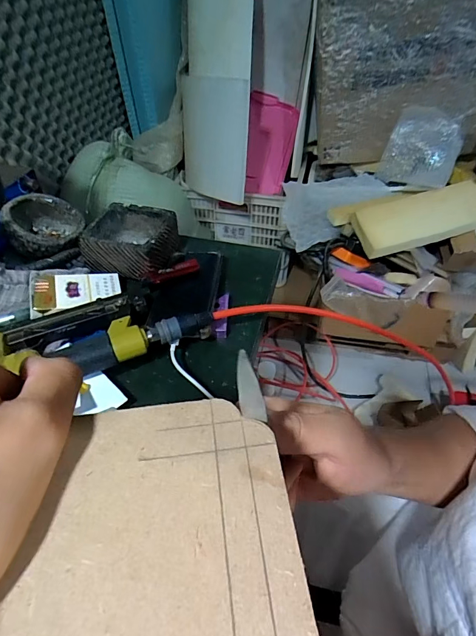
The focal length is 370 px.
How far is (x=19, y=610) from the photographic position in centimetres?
9.5

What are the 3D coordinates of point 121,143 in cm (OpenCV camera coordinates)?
(-27.7, -41.3, 88.3)

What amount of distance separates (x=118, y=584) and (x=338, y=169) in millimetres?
1401

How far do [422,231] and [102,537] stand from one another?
1172 mm

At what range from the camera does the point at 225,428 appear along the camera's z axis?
130 mm

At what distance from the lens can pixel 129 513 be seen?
11.1cm

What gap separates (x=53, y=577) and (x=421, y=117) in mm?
1430

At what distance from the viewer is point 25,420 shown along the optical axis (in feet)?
0.354

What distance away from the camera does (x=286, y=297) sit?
4.766 feet

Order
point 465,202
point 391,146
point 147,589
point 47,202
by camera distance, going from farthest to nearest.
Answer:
point 391,146 → point 465,202 → point 47,202 → point 147,589

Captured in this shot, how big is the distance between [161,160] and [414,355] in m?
1.079

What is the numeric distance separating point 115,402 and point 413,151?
49.79 inches

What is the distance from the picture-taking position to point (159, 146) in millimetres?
1143

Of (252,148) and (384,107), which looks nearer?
(384,107)

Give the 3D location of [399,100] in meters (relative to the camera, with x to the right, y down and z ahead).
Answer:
(0.507, -0.681, 1.169)

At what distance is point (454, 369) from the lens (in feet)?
4.411

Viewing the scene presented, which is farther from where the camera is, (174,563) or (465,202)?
(465,202)

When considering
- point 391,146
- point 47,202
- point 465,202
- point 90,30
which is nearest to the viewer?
point 47,202

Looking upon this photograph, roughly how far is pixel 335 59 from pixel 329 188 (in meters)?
0.360

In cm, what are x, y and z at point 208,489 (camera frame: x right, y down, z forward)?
(-0.9, 5.3, 11.6)

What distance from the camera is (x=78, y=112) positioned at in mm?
928

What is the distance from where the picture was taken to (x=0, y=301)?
0.480m

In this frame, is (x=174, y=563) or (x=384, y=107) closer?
(x=174, y=563)
